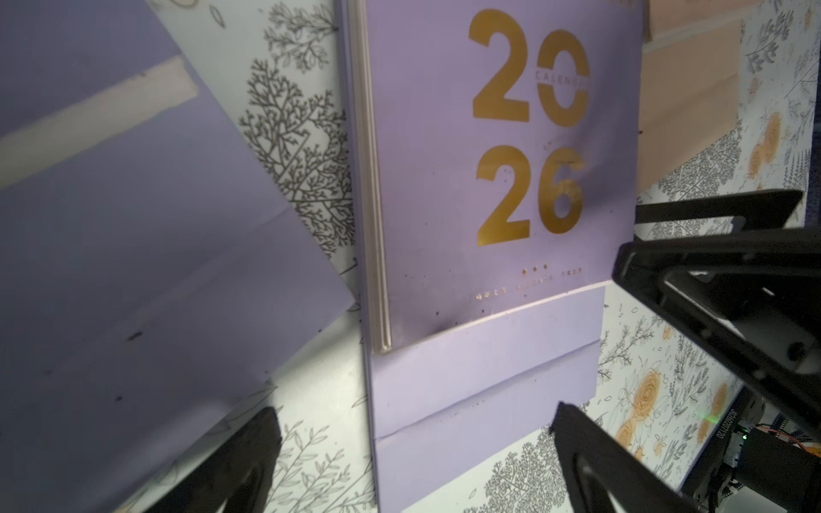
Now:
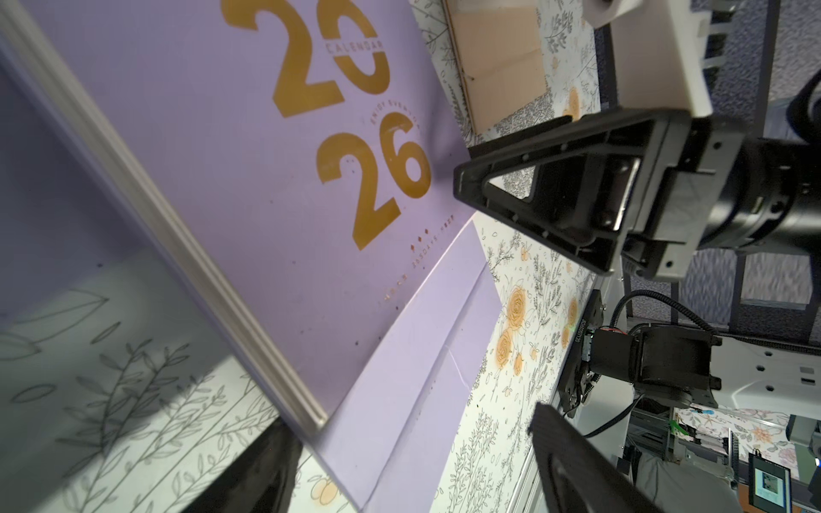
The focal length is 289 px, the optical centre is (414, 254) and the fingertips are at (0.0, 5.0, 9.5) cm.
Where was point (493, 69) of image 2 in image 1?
[670, 112]
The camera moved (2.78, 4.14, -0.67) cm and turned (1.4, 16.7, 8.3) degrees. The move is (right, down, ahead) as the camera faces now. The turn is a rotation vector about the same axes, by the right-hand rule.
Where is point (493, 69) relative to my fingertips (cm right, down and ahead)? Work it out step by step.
In image 1: (670, 112)
Lens distortion: small, but non-square pixels can throw off triangulation
Depth ≈ 23.6 cm
Right of the camera ≈ 6.4 cm
Down from the camera ≈ -14.3 cm
Offset = (right, down, depth) − fingertips = (6.4, -14.3, 23.6) − (0.0, 5.0, 9.5) = (6.4, -19.3, 14.1) cm
Is that point where the fingertips would close? no
